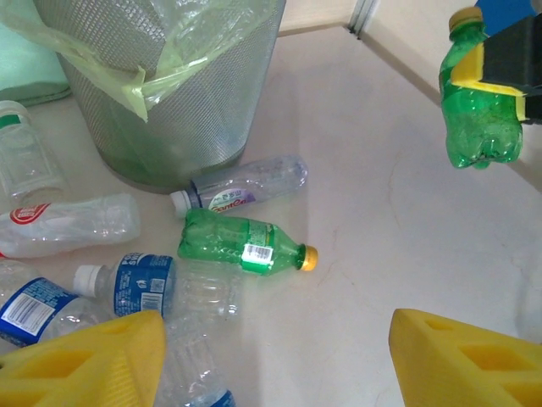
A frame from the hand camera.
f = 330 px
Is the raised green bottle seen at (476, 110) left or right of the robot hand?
From what I can see, right.
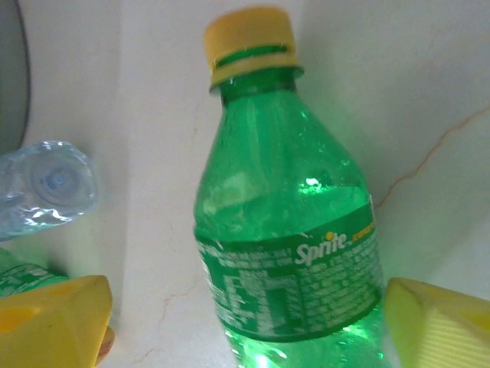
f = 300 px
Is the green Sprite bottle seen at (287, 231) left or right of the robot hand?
From what I can see, right.
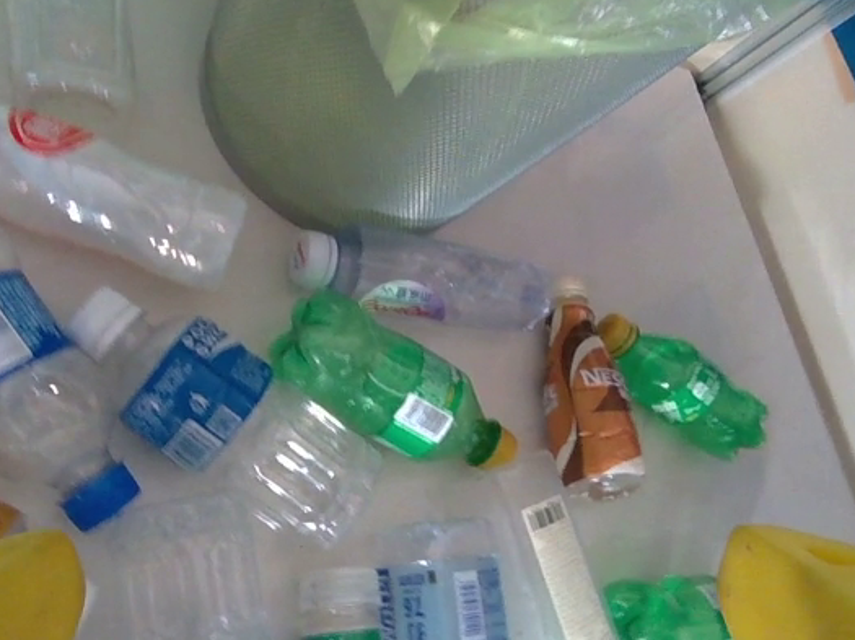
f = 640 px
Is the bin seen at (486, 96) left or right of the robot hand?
From what I can see, right.
